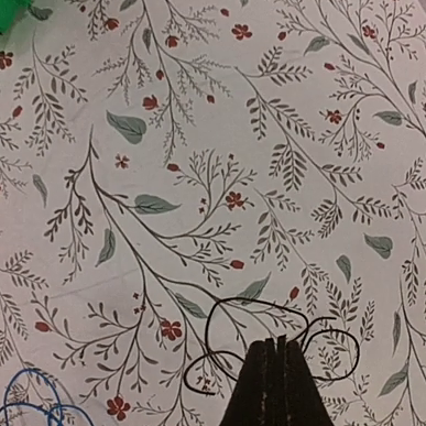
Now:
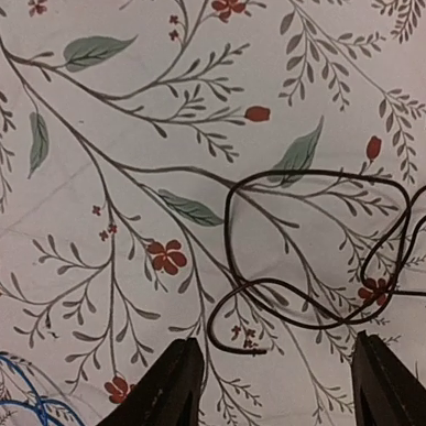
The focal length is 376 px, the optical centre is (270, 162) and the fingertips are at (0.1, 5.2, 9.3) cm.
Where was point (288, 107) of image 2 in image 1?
[254, 264]
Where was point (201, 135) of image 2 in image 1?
[205, 269]
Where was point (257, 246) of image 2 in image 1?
[222, 333]
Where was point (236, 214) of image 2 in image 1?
[215, 315]
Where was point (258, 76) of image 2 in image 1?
[241, 244]
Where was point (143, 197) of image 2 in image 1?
[166, 295]
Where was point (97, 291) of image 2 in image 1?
[123, 341]
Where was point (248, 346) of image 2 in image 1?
[204, 389]
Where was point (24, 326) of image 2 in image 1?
[62, 354]
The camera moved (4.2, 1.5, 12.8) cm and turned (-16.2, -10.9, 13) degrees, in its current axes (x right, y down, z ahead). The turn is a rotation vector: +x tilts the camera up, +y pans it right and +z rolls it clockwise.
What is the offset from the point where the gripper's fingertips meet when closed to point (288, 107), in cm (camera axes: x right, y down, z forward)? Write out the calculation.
In image 1: (254, 264)
Lens distortion: small
Without the rotation = (254, 264) rotated by (16.2, 10.9, -13) degrees = (336, 149)
Parallax in x = 336 − 288 = 48 px
Pixels from centre = 336 − 270 = 66 px
Depth = (focal length × move right − pixels from centre × move ahead) ÷ parallax = (376 × 4.2 − 66 × 12.8) ÷ 48 = (1579.2 − 844.8) ÷ 48 = 734.4 ÷ 48 = 15.3 cm
Right of the camera = (x − centre x) × depth ÷ focal length = (288 − 270) × 15.3 ÷ 376 = 0.7 cm
Down from the camera = (y − centre y) × depth ÷ focal length = (107 − 162) × 15.3 ÷ 376 = -2.2 cm
Offset = (right, down, depth) − fingertips = (0.7, -2.2, 15.3) − (0.1, 5.2, 9.3) = (0.6, -7.4, 6.0) cm
Is that point where the fingertips would close? no
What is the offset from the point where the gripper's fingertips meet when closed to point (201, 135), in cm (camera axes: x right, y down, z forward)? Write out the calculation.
In image 1: (205, 269)
Lens distortion: small
Without the rotation = (205, 269) rotated by (16.2, 10.9, -13) degrees = (291, 163)
Parallax in x = 291 − 201 = 90 px
Pixels from centre = 291 − 270 = 21 px
Depth = (focal length × move right − pixels from centre × move ahead) ÷ parallax = (376 × 4.2 − 21 × 12.8) ÷ 90 = (1579.2 − 268.8) ÷ 90 = 1310.4 ÷ 90 = 14.6 cm
Right of the camera = (x − centre x) × depth ÷ focal length = (201 − 270) × 14.6 ÷ 376 = -2.7 cm
Down from the camera = (y − centre y) × depth ÷ focal length = (135 − 162) × 14.6 ÷ 376 = -1.0 cm
Offset = (right, down, depth) − fingertips = (-2.7, -1.0, 14.6) − (0.1, 5.2, 9.3) = (-2.8, -6.2, 5.3) cm
Is that point where the fingertips would close? no
